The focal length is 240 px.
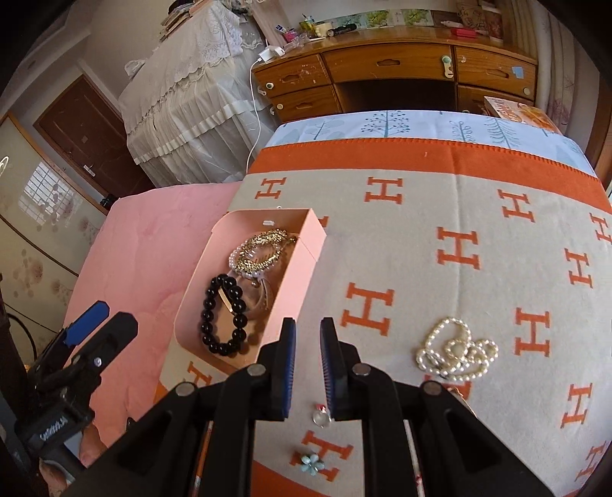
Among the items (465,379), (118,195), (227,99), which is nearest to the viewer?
(465,379)

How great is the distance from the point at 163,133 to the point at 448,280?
1728mm

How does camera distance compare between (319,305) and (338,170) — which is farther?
(338,170)

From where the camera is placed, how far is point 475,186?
0.219 m

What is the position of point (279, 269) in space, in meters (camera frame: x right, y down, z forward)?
(-0.032, 0.007, 0.267)

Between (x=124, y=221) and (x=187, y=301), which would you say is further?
(x=124, y=221)

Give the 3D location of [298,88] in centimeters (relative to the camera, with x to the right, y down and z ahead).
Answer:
(-3.7, -76.2, 81.4)

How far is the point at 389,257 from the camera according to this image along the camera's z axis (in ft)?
0.741

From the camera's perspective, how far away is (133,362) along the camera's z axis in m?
0.479

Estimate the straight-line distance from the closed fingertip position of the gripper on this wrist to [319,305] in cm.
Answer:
10.2

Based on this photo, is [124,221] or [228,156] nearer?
[124,221]

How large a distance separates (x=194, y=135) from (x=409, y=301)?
4.792 feet

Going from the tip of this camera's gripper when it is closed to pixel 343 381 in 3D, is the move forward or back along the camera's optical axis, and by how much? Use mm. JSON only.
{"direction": "back", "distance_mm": 59}

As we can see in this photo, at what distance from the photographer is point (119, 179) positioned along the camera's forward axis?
2107 mm

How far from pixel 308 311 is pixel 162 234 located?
0.689 metres

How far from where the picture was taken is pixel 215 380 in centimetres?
23.2

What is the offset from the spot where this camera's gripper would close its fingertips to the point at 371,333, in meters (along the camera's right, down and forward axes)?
(0.057, 0.026, 0.070)

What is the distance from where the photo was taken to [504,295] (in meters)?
0.160

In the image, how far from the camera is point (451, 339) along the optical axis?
0.549 feet

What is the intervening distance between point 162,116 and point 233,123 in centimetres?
60.2

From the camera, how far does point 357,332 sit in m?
0.204

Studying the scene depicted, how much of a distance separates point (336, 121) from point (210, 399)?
45.8 centimetres

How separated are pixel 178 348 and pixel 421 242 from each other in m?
0.333

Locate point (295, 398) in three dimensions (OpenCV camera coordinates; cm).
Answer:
(-1.1, 12.8, 19.4)

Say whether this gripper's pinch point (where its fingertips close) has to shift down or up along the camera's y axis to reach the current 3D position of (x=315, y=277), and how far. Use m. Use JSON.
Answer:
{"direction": "up", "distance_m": 0.022}

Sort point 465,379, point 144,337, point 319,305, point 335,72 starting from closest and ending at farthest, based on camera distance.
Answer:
point 465,379
point 319,305
point 144,337
point 335,72

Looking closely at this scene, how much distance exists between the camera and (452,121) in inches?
11.20
